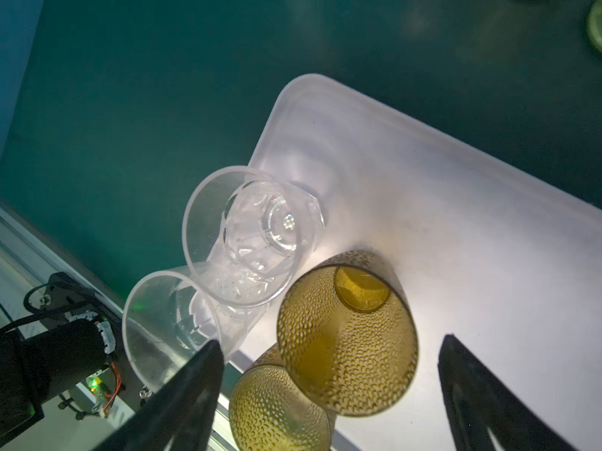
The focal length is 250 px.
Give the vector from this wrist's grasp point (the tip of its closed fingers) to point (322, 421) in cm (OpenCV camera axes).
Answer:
(0.6, 7.0, 6.9)

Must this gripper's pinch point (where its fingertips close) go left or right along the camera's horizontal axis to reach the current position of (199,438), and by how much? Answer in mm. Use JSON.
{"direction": "left", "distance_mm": 39}

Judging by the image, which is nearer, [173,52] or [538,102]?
[538,102]

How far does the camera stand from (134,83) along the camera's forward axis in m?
0.302

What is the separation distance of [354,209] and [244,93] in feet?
0.513

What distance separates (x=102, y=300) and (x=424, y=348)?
1.210ft

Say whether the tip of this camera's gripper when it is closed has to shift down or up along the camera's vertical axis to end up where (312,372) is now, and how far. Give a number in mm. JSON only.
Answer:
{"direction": "down", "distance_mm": 37}

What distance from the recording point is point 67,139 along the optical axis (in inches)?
13.66

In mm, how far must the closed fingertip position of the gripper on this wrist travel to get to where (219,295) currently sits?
99

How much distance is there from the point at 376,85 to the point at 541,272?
0.631 ft

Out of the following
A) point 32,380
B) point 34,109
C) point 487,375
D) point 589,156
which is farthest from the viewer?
point 34,109

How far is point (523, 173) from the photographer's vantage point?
0.177 meters

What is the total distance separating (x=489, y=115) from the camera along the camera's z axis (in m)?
0.184

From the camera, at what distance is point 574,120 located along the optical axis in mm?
165

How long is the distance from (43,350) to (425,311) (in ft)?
1.182

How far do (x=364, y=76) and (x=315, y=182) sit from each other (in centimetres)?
9.8

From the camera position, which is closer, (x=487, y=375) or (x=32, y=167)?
(x=487, y=375)

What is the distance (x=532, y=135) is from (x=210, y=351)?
247mm

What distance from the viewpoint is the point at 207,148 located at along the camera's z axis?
0.275m

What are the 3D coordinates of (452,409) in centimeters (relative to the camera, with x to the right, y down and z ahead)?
(5.2, 5.8, 8.6)

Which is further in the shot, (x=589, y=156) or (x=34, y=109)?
(x=34, y=109)

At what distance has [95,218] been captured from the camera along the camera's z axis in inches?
13.44

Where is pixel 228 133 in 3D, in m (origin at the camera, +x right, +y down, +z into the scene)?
(-0.074, -0.090, 0.265)

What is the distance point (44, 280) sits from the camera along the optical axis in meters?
0.377

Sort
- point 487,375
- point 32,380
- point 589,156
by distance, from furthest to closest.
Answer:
point 32,380 > point 589,156 > point 487,375

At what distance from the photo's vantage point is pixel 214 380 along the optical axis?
9.6 cm

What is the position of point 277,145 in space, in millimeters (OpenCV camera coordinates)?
(-21, -73, 244)
